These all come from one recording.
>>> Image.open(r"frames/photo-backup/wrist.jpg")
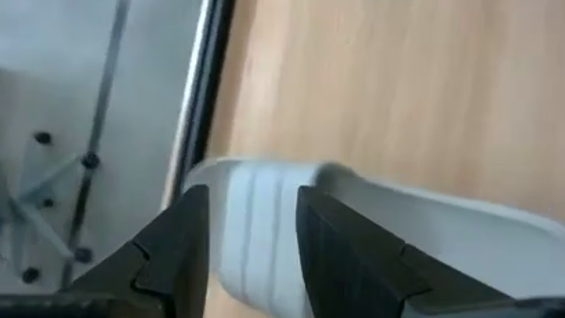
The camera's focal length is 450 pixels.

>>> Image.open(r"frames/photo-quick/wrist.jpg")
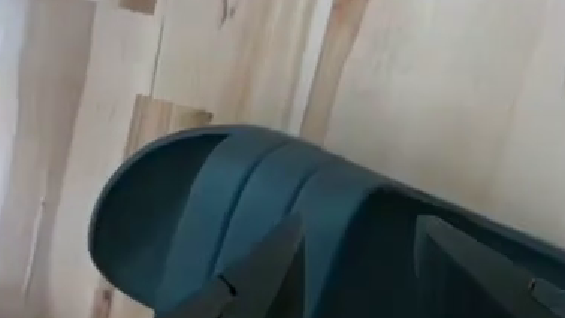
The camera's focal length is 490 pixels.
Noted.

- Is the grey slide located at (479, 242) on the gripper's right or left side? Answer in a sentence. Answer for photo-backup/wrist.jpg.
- With respect to the fingers, the grey slide located at (479, 242) is located on the right.
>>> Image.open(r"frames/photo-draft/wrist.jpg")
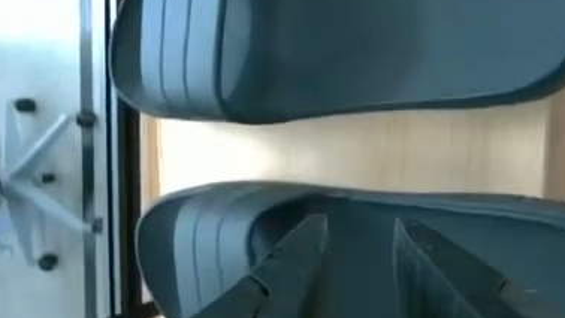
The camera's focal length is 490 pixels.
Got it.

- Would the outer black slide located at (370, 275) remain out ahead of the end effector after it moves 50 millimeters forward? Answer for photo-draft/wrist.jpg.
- Yes.
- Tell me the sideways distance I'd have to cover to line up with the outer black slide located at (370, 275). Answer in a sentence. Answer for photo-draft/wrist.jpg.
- The horizontal offset in the image from the tool tip to the outer black slide located at (370, 275) is 8 millimeters to the right.
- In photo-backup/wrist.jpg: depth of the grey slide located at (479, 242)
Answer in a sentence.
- The distance from the camera to the grey slide located at (479, 242) is 231 millimeters.
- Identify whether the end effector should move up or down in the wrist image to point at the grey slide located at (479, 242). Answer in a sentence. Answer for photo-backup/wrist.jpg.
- In the wrist camera frame, the gripper points at the grey slide located at (479, 242) by going down.
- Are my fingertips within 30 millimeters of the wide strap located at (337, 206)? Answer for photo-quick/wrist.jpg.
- No.
